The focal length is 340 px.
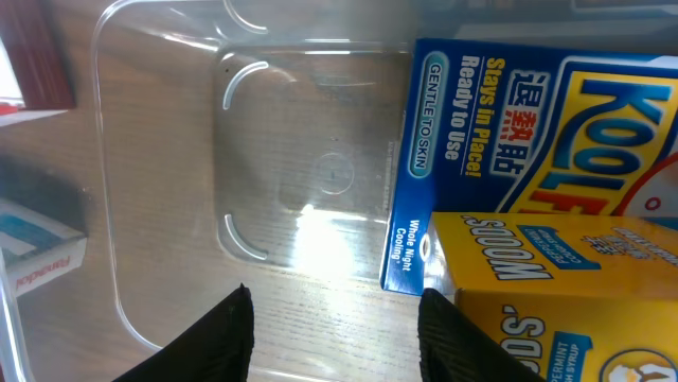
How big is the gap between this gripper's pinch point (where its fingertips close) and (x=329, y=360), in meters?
0.113

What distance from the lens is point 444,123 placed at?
0.147 meters

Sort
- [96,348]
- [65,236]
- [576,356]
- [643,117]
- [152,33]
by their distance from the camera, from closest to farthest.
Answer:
[576,356] < [643,117] < [152,33] < [65,236] < [96,348]

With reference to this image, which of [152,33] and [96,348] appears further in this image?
[96,348]

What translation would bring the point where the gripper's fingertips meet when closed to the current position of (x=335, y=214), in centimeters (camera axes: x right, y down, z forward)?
(0.0, -2.2, 7.8)

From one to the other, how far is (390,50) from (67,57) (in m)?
0.168

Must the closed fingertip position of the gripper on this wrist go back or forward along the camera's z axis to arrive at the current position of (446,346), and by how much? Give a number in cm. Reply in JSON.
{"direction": "back", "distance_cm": 2.1}

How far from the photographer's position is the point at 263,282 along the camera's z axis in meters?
0.188

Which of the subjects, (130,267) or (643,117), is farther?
(130,267)

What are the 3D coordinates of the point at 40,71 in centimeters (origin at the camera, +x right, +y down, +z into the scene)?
(-14.5, -5.8, 16.7)

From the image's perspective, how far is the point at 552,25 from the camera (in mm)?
140

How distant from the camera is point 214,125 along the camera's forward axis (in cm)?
17.4

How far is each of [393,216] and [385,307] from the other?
5.2 cm

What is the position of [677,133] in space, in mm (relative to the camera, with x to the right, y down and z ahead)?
(137, -23, 137)

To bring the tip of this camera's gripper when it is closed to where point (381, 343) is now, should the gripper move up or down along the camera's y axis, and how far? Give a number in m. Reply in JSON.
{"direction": "down", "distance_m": 0.047}

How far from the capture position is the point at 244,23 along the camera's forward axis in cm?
16.1

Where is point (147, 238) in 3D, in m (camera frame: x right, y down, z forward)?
(-0.107, 0.028, 0.194)

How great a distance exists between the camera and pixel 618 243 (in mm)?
116

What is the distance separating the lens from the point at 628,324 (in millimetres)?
86

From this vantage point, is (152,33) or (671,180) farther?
(152,33)

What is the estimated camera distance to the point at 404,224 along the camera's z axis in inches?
6.31

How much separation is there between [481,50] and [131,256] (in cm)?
21.1

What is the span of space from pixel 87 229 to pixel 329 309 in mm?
149

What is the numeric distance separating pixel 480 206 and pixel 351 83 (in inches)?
3.18

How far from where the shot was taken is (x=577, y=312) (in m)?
0.087

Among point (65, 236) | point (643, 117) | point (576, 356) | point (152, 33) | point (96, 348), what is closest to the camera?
point (576, 356)

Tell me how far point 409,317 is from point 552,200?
0.089m
